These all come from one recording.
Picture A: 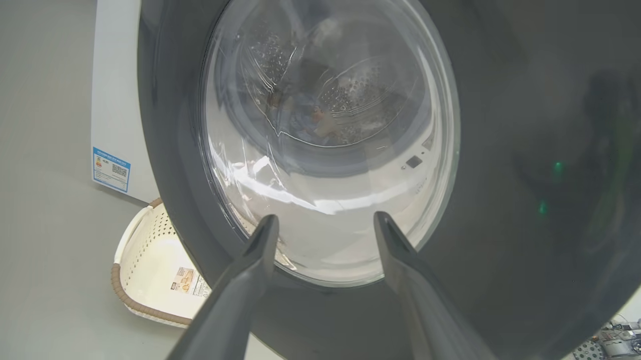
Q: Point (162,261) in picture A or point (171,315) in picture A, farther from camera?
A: In terms of distance to the camera, between point (162,261) in picture A and point (171,315) in picture A the larger belongs to point (162,261) in picture A.
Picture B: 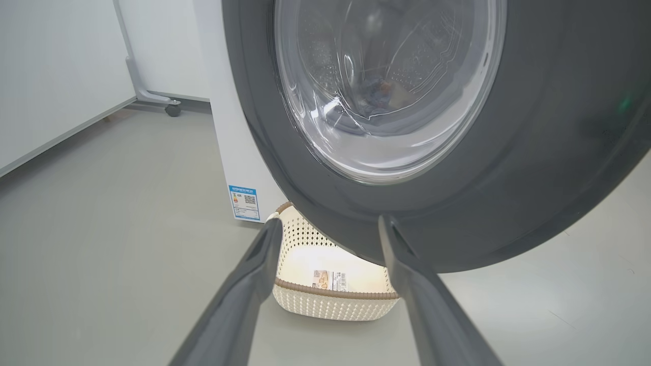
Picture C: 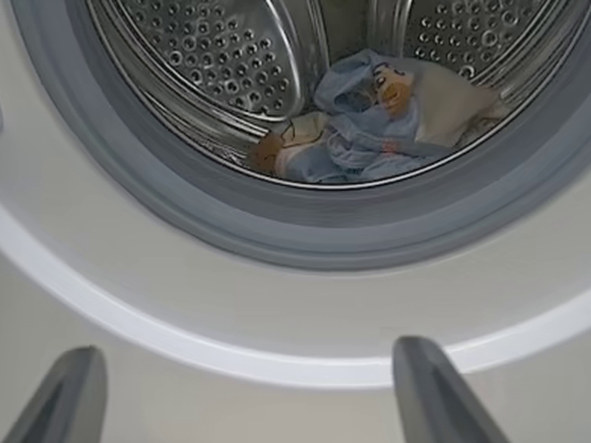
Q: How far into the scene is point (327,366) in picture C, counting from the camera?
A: In camera coordinates, point (327,366) in picture C has a depth of 47.7 centimetres.
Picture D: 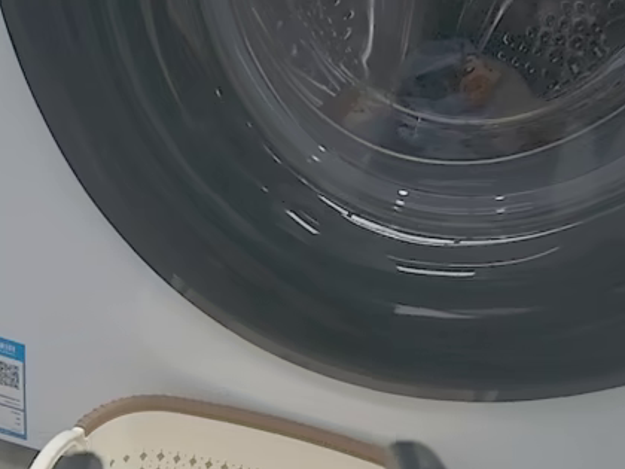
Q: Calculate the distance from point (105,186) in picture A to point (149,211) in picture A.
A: The distance from point (105,186) in picture A to point (149,211) in picture A is 8.7 centimetres.
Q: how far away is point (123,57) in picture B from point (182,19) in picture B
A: Between point (182,19) in picture B and point (123,57) in picture B, the distance is 28.3 centimetres.
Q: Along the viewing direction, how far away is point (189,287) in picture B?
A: From the lens, point (189,287) in picture B is about 48.2 centimetres away.
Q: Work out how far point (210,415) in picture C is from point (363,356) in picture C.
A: The distance of point (210,415) in picture C from point (363,356) in picture C is about 10.9 centimetres.
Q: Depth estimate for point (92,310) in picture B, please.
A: Point (92,310) in picture B appears at a camera distance of 39.8 centimetres.
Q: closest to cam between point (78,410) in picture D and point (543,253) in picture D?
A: For point (78,410) in picture D versus point (543,253) in picture D, closer to the camera is point (543,253) in picture D.
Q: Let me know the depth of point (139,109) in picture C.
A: The camera sees point (139,109) in picture C at a depth of 42.0 centimetres.
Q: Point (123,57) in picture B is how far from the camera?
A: From where the picture was taken, point (123,57) in picture B is about 86.1 centimetres away.
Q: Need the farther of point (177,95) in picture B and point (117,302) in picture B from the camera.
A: Measured from the camera, the farther of point (177,95) in picture B and point (117,302) in picture B is point (177,95) in picture B.
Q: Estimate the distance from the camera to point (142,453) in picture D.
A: Seen from the camera, point (142,453) in picture D lies at a depth of 49.5 centimetres.
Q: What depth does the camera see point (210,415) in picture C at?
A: The distance between the lens and point (210,415) in picture C is 48.5 centimetres.
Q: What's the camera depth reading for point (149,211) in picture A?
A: Judging by eye, point (149,211) in picture A is 48.2 centimetres from the camera.
